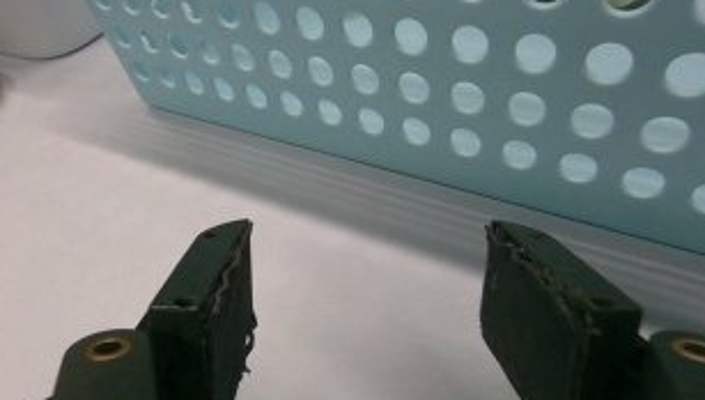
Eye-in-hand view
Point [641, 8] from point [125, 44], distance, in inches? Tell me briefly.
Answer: About 6.8 in, straight-line.
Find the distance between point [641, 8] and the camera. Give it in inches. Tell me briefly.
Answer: Estimated at 3.9 in.
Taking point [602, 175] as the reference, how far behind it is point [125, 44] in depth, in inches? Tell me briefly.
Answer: About 2.4 in.
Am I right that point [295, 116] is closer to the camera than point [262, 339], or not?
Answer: No.
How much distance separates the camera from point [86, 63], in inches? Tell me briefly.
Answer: Approximately 10.2 in.
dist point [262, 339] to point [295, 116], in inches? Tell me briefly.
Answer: That's roughly 3.0 in.
